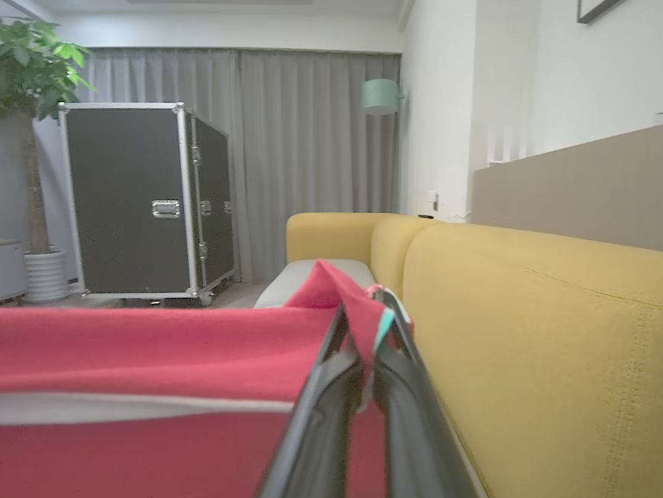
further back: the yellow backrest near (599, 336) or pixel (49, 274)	pixel (49, 274)
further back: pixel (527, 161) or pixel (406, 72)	pixel (406, 72)
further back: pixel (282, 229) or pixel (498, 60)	pixel (282, 229)
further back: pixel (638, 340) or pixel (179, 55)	pixel (179, 55)
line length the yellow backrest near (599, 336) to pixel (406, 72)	3.13 m
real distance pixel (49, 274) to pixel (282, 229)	1.76 m
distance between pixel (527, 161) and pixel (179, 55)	3.28 m
